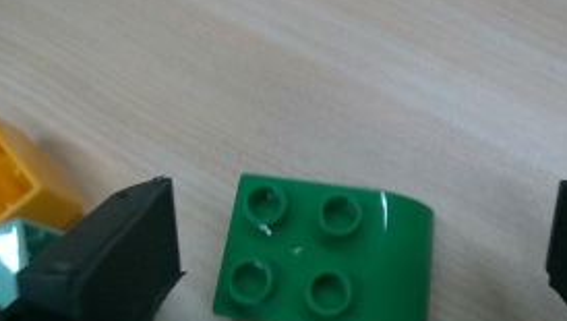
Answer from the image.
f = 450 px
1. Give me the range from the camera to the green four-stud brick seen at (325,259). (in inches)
about 3.8in
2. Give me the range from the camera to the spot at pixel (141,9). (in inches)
about 5.9in
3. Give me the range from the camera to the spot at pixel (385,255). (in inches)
about 3.8in
